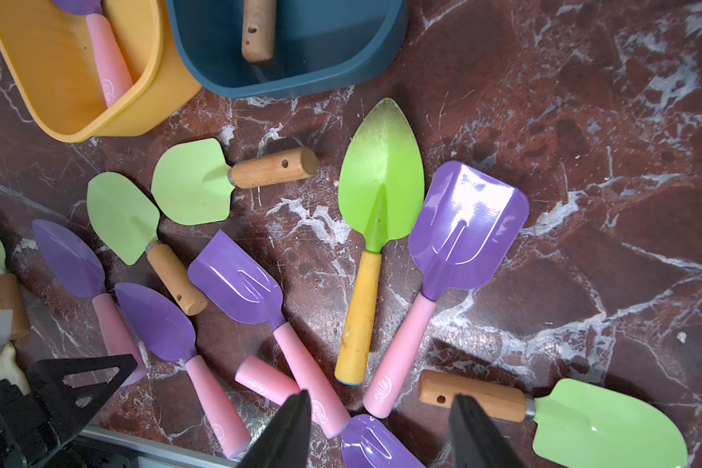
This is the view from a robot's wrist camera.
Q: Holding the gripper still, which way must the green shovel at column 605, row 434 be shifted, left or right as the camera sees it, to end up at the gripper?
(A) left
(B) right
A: (A)
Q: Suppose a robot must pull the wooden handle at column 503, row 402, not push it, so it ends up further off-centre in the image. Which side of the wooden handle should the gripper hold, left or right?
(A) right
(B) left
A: (A)
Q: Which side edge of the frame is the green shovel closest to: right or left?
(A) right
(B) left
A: (A)
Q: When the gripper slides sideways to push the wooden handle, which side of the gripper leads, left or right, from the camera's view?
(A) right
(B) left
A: (A)
